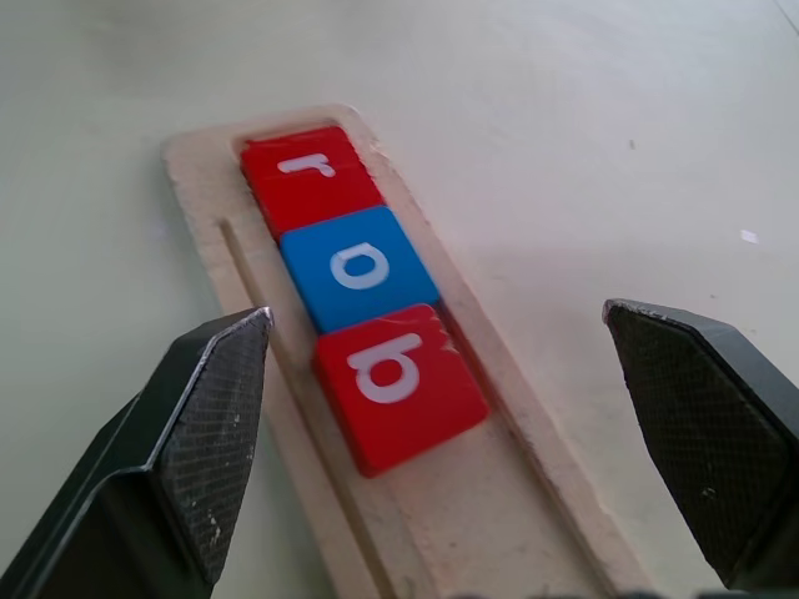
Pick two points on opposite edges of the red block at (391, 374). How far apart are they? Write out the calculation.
Physical size ≈ 3.1 cm
Edge pixels: (366, 323), (429, 449)
Size in pixels = √((429 − 366)² + (449 − 323)²) = 141 px
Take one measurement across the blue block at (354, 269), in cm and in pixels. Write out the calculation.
Physical size ≈ 3.2 cm
Edge pixels: (297, 285), (415, 252)
Size in pixels = √((415 − 297)² + (285 − 252)²) = 123 px
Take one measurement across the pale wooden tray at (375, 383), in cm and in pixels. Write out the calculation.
Physical size ≈ 6.1 cm
Edge pixels: (278, 443), (486, 317)
Size in pixels = √((486 − 278)² + (443 − 317)²) = 243 px
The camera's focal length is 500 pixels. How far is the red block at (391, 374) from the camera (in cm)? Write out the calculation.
Distance = focal length × physical size / size in pixels = 500 × 3.1 / 141 = 11.0 cm
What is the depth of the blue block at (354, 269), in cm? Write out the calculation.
Distance = focal length × physical size / size in pixels = 500 × 3.2 / 123 = 13.0 cm
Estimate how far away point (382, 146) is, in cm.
15.9
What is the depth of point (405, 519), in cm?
10.3
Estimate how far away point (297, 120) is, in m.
0.160
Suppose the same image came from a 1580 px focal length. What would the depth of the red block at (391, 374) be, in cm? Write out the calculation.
Distance = focal length × physical size / size in pixels = 1580 × 3.1 / 141 = 34.7 cm
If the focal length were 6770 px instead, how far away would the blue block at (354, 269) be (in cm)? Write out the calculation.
Distance = focal length × physical size / size in pixels = 6770 × 3.2 / 123 = 176.1 cm
